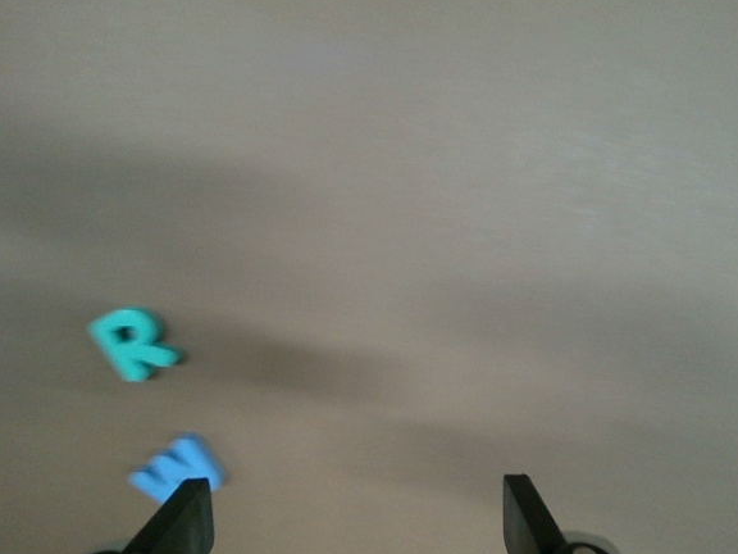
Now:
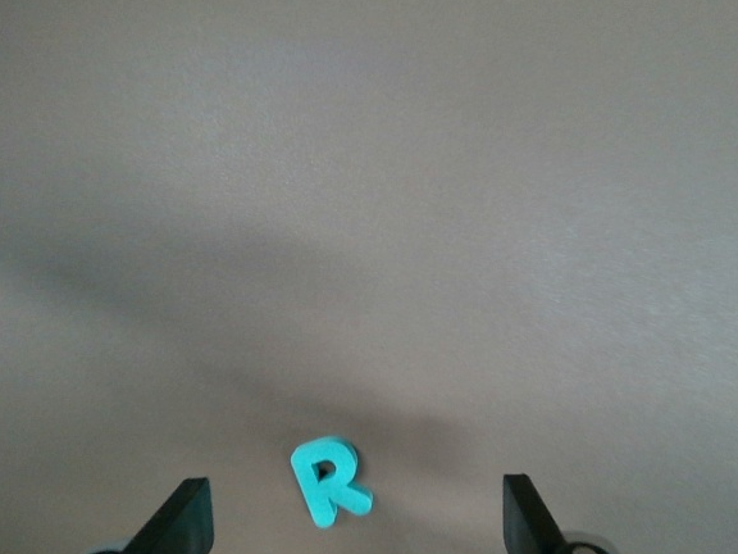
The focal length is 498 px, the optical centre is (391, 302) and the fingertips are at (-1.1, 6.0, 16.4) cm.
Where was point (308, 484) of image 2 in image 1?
[108, 346]
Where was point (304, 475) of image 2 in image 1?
[102, 339]
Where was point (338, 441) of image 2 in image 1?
[141, 311]
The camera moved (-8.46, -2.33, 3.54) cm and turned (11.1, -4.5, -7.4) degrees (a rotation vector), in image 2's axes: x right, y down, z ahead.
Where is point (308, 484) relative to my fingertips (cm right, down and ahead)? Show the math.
Match in image 1: (108, 346)
Lens distortion: small
With the camera's turn undone = (108, 346) rotated by (-11.1, 4.5, 7.4) degrees = (141, 407)
Disparity in x = 141 - 308 = -167 px
Pixels from centre = 141 - 391 = -250 px
Depth = (focal length * move right - pixels from centre * move ahead) / disparity = (498 * (-8.46) - (-250) * 3.54) / (-167) = (-4213.08 - (-885)) / (-167) = -3328.08 / (-167) = 19.9 cm
Right of the camera = (x - centre x) * depth / focal length = (308 - 391) * 19.9 / 498 = -3.3 cm
Down from the camera = (y - centre y) * depth / focal length = (484 - 302) * 19.9 / 498 = 7.3 cm
From the fingertips = (right, down, depth) - fingertips = (-3.3, 7.3, 19.9) - (-1.1, 6.0, 16.4) = (-2.2, 1.3, 3.5) cm
Between the fingers? no
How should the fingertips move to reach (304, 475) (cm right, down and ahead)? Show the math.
Match in image 1: (102, 339)
Lens distortion: small
With the camera's turn undone = (102, 339) rotated by (-11.1, 4.5, 7.4) degrees = (137, 400)
Disparity in x = 137 - 304 = -167 px
Pixels from centre = 137 - 391 = -254 px
Depth = (focal length * move right - pixels from centre * move ahead) / disparity = (498 * (-8.46) - (-254) * 3.54) / (-167) = (-4213.08 - (-899.16)) / (-167) = -3313.92 / (-167) = 19.8 cm
Right of the camera = (x - centre x) * depth / focal length = (304 - 391) * 19.8 / 498 = -3.5 cm
Down from the camera = (y - centre y) * depth / focal length = (475 - 302) * 19.8 / 498 = 6.9 cm
From the fingertips = (right, down, depth) - fingertips = (-3.5, 6.9, 19.8) - (-1.1, 6.0, 16.4) = (-2.4, 0.9, 3.4) cm
Between the fingers? no
